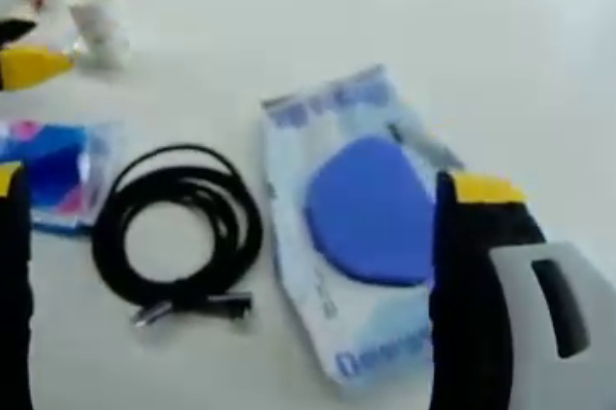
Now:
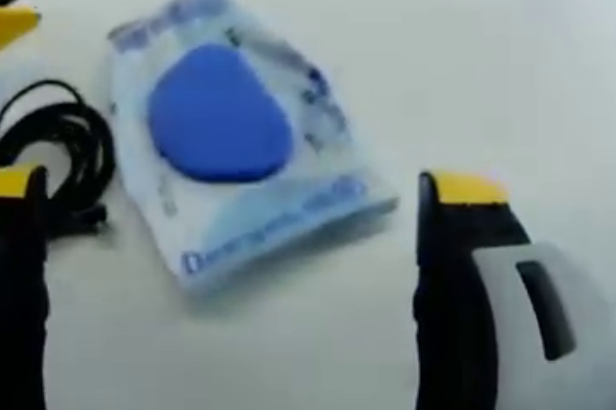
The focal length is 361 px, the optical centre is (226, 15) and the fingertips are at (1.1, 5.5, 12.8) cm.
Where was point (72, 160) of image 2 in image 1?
[215, 238]
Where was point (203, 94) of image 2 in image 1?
[365, 189]
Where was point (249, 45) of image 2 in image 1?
[412, 144]
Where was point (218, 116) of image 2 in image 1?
[383, 217]
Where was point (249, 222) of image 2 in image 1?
[404, 327]
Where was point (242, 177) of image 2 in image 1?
[399, 282]
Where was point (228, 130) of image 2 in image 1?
[392, 233]
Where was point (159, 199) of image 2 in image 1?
[319, 299]
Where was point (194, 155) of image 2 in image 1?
[354, 254]
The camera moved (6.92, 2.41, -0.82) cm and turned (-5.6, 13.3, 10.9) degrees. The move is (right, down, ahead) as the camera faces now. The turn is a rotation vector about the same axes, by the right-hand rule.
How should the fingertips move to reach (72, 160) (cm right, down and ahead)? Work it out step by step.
Match in image 1: (215, 238)
Lens distortion: too large to triangulate
Depth by eye ≈ 19.6 cm
Right of the camera ≈ -9.6 cm
Down from the camera ≈ 9.0 cm
From the fingertips = (right, down, depth) - fingertips = (-9.6, 9.0, 19.6) - (1.1, 5.5, 12.8) = (-10.7, 3.5, 6.8) cm
Between the fingers? no
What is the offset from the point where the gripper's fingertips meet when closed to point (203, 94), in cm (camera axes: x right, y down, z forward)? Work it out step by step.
Match in image 1: (365, 189)
Lens distortion: too large to triangulate
Depth by eye ≈ 21.7 cm
Right of the camera = (x - centre x) * depth / focal length = (203 - 226) * 21.7 / 361 = -1.4 cm
Down from the camera = (y - centre y) * depth / focal length = (94 - 15) * 21.7 / 361 = 4.7 cm
From the fingertips = (right, down, depth) - fingertips = (-1.4, 4.7, 21.7) - (1.1, 5.5, 12.8) = (-2.5, -0.8, 8.9) cm
Between the fingers? no
